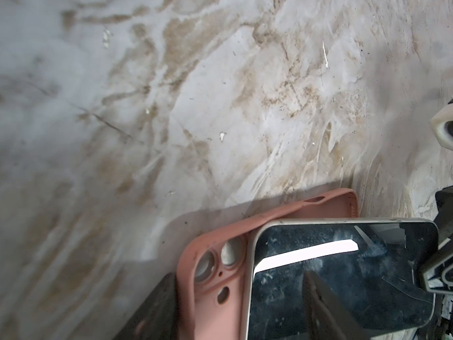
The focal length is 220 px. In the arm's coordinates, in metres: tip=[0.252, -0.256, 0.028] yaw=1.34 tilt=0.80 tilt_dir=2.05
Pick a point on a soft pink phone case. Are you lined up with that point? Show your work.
Soft pink phone case: pixel (204, 322)
Spot straight below the gripper: (221, 275)
Offset right in the picture ≈ -0.008 m
Offset up in the picture ≈ -0.017 m
Picture right, in the arm's axes = (cos(yaw), sin(yaw)) = (cos(1.34), sin(1.34)) = (0.229, 0.973)
Picture up, in the arm's axes = (-sin(yaw), cos(yaw)) = (-0.973, 0.229)
Move = offset right × picture right + offset up × picture up = -0.008 × (0.229, 0.973) + (-0.017) × (-0.973, 0.229) = (0.015, -0.012) m
New position = tip + move = (0.252, -0.256) + (0.015, -0.012) = (0.267, -0.268) m
Length of the move = √(0.015² + (-0.012)²) = 0.019 m
Lined up (within 0.02 m)? 0.019 < 0.02, so yes
